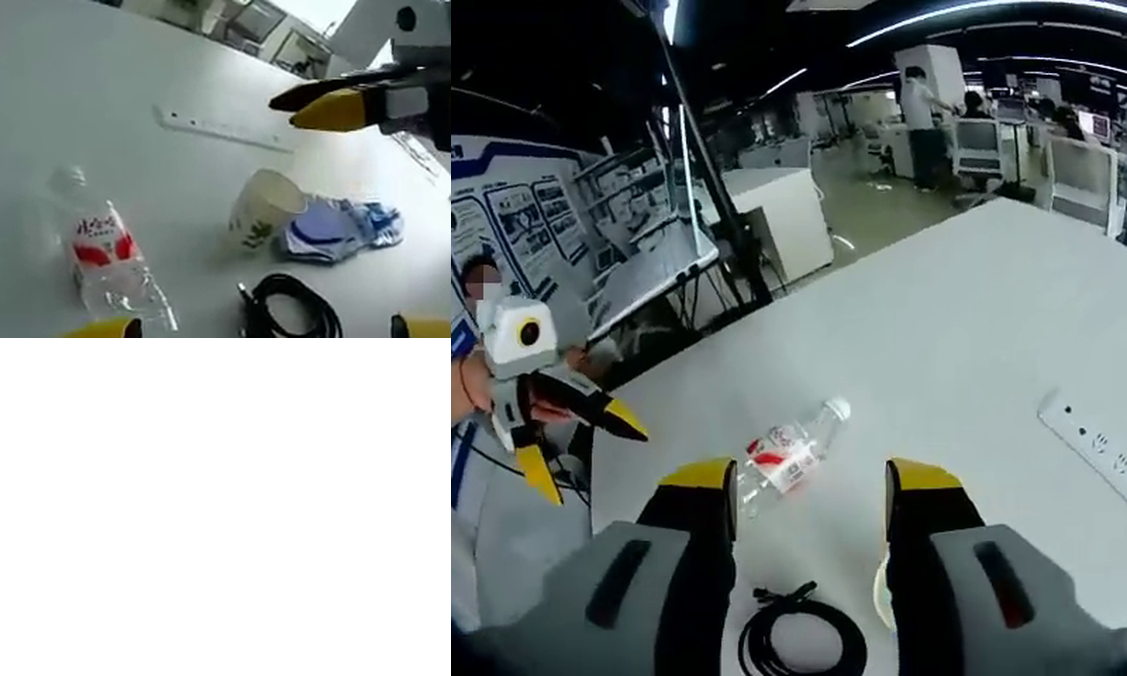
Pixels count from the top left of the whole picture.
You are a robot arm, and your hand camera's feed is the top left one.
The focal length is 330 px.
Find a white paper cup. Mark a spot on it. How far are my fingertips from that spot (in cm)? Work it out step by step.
Where the fingertips would meet: pixel (260, 302), depth ≈ 12.4 cm
White paper cup: pixel (263, 209), depth ≈ 32.9 cm
Ahead = object depth - fingertip depth = 32.9 - 12.4 = 20.5 cm
Right of the fingertips ≈ -0.1 cm
Down from the fingertips ≈ -1.7 cm
Total distance = √(ahead² + right² + down²) = √(20.5² + (-0.1)² + (-1.7)²) = 20.6 cm
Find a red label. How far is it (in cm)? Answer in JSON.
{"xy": [105, 257], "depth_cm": 20.2}
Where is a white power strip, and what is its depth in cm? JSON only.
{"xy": [223, 125], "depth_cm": 58.9}
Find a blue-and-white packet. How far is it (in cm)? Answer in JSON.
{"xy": [339, 228], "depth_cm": 50.6}
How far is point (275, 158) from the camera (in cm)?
60.2
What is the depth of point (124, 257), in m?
0.210
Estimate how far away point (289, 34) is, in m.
3.136
